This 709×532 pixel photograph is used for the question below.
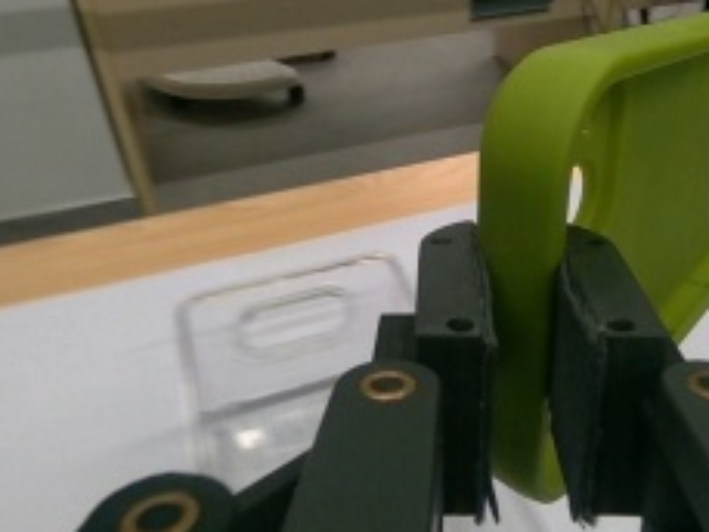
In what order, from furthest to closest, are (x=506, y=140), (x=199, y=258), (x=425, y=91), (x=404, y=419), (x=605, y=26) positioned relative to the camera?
(x=425, y=91), (x=605, y=26), (x=199, y=258), (x=506, y=140), (x=404, y=419)

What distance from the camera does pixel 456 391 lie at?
3.11 inches

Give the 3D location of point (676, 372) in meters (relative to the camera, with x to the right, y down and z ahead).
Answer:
(0.035, 0.012, 0.070)

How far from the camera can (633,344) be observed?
73mm

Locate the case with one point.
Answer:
(654,165)

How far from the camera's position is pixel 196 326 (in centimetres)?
30.7

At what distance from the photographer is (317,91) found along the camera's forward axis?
1996mm

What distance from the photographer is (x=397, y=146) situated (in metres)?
1.731

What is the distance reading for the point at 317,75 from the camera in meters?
2.067

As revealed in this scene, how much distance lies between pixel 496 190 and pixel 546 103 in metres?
0.014

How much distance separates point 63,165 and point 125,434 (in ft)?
4.000

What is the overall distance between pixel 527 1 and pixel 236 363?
4.584ft

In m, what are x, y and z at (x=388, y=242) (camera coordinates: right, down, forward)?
(0.024, -0.015, 0.443)

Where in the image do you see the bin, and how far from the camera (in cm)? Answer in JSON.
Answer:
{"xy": [286, 335], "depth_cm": 35.3}

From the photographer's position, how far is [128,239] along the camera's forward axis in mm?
501

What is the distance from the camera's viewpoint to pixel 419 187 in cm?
52.8

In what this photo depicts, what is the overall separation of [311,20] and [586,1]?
2.169ft

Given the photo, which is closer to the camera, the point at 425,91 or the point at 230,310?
the point at 230,310

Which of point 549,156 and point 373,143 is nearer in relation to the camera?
point 549,156
